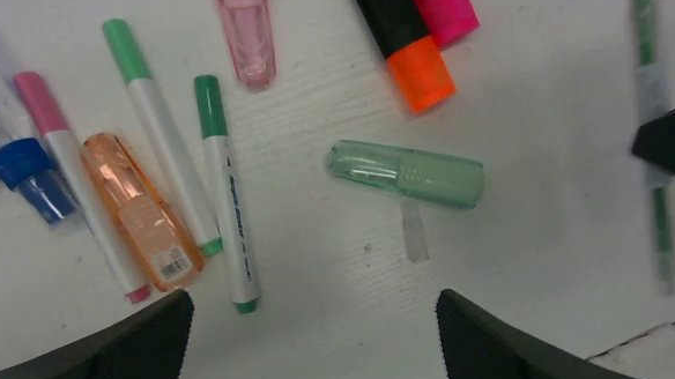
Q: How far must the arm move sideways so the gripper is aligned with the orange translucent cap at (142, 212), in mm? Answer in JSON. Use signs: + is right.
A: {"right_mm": -85}
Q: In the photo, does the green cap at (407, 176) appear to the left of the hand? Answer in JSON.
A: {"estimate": false}
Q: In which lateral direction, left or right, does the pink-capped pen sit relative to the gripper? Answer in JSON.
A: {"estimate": "left"}
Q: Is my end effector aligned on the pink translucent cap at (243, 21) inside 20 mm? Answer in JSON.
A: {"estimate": false}
